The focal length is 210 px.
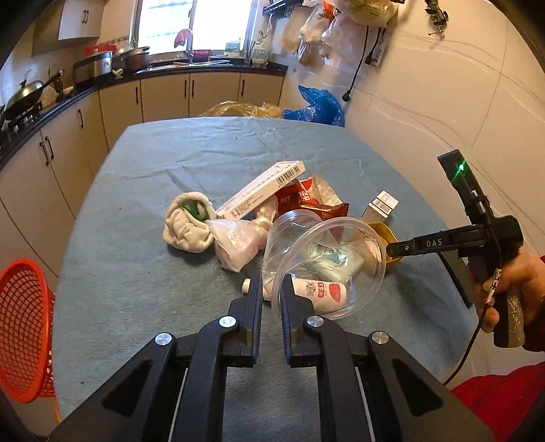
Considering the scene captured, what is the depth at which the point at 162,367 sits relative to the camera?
0.162 ft

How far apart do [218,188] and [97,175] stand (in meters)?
0.24

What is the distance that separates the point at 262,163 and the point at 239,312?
0.33m

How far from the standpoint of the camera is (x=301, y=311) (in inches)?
3.38

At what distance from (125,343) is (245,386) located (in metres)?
0.11

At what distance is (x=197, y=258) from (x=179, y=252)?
0.02m

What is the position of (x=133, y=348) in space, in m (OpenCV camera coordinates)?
(-0.122, 0.109, 0.132)

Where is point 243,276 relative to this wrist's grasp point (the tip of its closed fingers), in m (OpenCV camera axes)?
(-0.029, 0.018, 0.080)

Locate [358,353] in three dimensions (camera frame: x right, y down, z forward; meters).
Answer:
(0.032, 0.047, 0.061)

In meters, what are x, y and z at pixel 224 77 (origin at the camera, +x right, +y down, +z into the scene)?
(-0.336, -1.069, 1.200)

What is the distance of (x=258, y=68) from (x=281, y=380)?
5.657 ft

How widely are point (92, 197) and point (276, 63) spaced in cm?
177.0

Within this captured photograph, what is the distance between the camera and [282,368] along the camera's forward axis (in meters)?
0.15

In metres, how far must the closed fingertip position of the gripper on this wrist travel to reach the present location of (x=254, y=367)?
0.09

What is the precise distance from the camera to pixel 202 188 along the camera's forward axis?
0.969 feet

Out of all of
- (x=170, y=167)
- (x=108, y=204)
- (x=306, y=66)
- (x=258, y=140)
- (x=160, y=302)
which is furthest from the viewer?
(x=306, y=66)

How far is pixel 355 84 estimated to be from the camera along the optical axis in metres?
0.70

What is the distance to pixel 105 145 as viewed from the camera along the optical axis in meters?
1.19

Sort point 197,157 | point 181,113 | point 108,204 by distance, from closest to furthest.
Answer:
1. point 108,204
2. point 197,157
3. point 181,113

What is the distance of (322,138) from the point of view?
1.733ft

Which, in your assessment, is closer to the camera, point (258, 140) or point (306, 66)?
point (258, 140)

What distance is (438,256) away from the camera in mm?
291

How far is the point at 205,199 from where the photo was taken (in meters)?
0.21

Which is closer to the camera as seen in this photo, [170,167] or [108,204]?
[108,204]

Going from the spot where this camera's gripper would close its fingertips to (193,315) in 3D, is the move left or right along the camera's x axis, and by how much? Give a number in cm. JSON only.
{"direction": "left", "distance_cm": 7.1}

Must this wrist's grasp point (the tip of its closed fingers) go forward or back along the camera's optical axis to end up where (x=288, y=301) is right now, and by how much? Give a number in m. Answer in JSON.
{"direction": "back", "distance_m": 0.037}

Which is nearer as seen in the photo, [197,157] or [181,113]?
[197,157]
